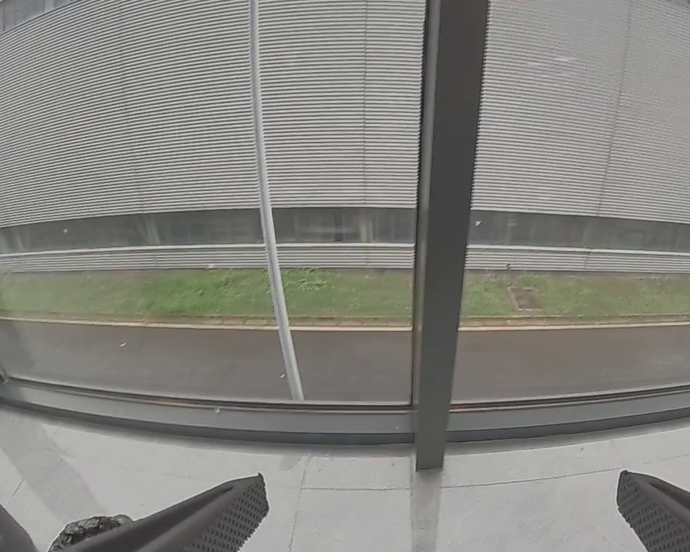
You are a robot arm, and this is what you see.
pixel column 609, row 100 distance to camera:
55.6 cm
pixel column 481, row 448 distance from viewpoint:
82.8 cm
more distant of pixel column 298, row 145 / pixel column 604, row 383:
pixel column 604, row 383
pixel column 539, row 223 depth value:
69.4 cm
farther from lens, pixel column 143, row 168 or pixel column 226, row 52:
pixel column 143, row 168
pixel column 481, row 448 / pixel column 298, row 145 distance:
79.6 cm
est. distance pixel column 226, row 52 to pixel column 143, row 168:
29.0 cm
